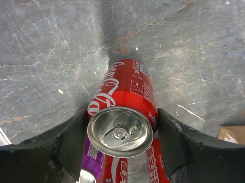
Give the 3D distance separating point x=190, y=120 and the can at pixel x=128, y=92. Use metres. 0.203 m
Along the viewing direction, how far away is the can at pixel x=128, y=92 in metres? 0.120 m
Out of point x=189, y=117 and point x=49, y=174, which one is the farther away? Point x=189, y=117
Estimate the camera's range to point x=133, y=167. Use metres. 0.353 m
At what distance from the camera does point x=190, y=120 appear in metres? 0.275 m
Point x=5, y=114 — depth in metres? 0.275 m
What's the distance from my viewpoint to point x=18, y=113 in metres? 0.274 m
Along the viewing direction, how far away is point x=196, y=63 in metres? 0.220 m
